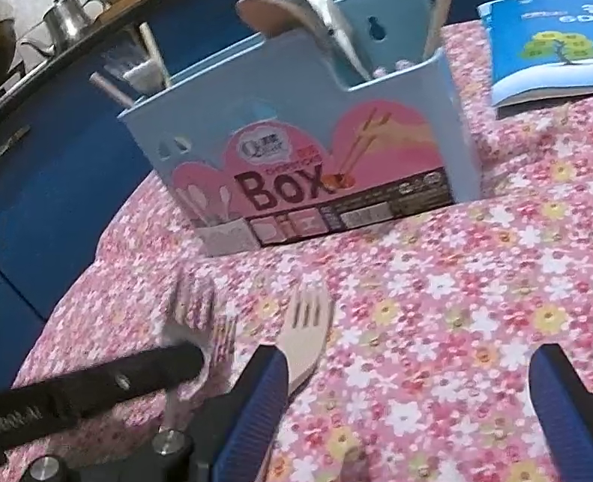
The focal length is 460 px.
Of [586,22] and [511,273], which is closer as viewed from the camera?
[511,273]

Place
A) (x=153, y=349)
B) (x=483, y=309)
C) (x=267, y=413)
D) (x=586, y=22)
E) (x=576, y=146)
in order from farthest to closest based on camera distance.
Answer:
1. (x=586, y=22)
2. (x=576, y=146)
3. (x=153, y=349)
4. (x=483, y=309)
5. (x=267, y=413)

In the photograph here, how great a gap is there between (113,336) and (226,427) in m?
0.237

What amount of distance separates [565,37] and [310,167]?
0.243 metres

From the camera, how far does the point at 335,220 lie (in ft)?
0.831

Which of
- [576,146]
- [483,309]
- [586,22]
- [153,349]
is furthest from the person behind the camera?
[586,22]

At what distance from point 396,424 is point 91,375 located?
111 mm

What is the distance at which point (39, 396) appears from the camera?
12.5 cm

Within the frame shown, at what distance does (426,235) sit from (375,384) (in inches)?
3.23

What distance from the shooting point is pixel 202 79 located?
0.220m

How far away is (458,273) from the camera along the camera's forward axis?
186 mm

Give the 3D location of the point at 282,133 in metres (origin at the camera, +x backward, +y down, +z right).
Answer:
(-0.225, -0.053, -0.008)

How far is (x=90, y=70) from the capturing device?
2.024ft

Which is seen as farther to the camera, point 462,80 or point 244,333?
point 462,80

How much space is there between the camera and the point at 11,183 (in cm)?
58.9

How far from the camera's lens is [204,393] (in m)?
0.210

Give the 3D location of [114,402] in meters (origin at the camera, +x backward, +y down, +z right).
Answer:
(-0.161, 0.061, -0.073)

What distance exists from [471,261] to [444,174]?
2.13 inches

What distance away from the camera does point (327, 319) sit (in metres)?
0.204

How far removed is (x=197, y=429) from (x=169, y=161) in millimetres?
210

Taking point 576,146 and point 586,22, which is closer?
point 576,146

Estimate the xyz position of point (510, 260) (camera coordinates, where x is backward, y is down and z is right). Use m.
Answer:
(-0.176, 0.008, 0.088)

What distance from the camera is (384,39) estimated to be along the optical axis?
0.239m
